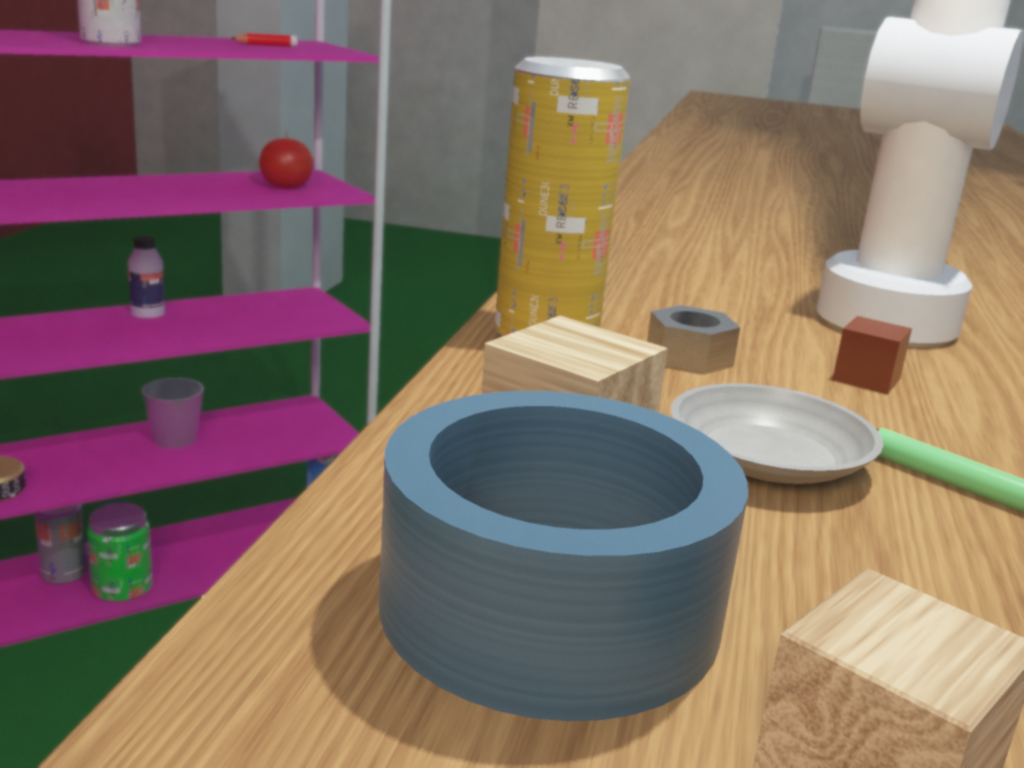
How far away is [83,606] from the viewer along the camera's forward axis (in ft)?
5.121

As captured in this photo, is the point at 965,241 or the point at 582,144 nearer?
the point at 582,144

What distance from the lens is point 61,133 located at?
11.689 feet

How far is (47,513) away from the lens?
1.564 m

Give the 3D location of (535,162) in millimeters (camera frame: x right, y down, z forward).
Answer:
(11, -100, 476)

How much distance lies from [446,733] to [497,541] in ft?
0.164

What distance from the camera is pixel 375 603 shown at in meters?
0.304

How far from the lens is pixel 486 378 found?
1.243 ft

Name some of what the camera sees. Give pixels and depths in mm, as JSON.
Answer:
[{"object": "can", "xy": [560, 191], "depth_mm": 477}, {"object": "nut", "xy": [692, 341], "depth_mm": 497}]

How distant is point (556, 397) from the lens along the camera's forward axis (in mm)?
333

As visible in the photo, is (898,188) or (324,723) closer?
(324,723)

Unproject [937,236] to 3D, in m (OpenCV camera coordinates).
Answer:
(0.226, -0.078, 0.557)

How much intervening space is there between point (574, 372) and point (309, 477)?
56.38 inches

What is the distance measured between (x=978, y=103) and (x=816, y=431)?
0.679ft

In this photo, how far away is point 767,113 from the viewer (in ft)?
5.022

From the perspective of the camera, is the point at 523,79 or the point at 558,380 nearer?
the point at 558,380

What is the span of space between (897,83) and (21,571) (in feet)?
5.001

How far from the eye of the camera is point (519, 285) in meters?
0.500
